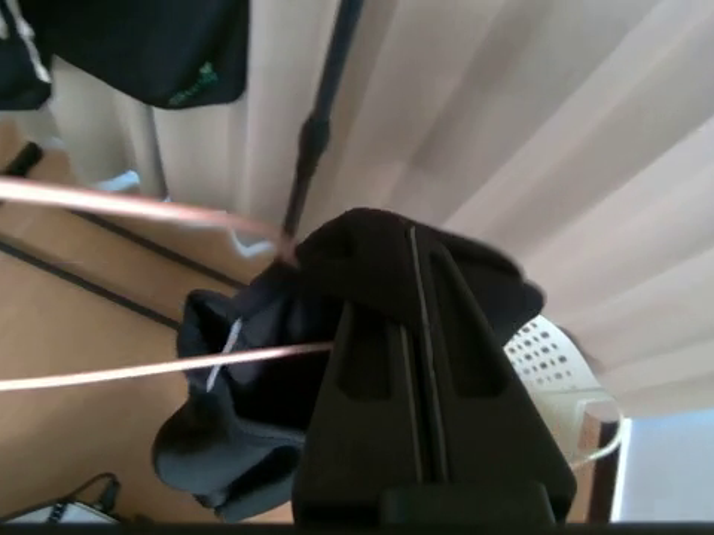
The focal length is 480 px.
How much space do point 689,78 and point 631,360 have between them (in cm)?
73.7

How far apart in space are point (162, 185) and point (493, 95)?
0.85 m

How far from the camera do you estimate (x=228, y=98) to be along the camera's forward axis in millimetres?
738

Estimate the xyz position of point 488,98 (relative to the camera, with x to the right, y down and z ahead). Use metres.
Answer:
(0.184, -0.235, 0.663)

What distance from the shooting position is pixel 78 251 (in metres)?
1.20

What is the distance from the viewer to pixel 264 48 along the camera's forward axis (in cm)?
70.5

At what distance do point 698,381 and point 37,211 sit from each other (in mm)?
1613

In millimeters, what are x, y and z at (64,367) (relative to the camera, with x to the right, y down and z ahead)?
(-666, 229, 1096)

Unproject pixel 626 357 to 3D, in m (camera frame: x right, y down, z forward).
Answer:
(0.605, 0.201, 1.055)

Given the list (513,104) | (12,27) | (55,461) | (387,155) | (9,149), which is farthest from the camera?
(9,149)

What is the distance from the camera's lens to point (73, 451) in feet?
3.40

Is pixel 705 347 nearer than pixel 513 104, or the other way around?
pixel 513 104

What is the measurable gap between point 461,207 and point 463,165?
7.4 centimetres

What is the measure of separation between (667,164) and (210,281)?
1.04 meters

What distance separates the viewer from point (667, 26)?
18.34 inches

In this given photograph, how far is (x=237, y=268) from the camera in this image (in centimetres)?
129.8

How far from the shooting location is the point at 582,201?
717 millimetres

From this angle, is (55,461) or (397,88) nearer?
(397,88)

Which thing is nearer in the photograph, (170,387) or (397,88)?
(397,88)

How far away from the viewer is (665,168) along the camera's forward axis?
60.5 cm

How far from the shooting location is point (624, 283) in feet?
2.80

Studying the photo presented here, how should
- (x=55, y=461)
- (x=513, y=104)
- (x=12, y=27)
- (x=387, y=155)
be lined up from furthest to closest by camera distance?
(x=55, y=461)
(x=387, y=155)
(x=513, y=104)
(x=12, y=27)

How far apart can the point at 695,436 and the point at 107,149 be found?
1.56 meters
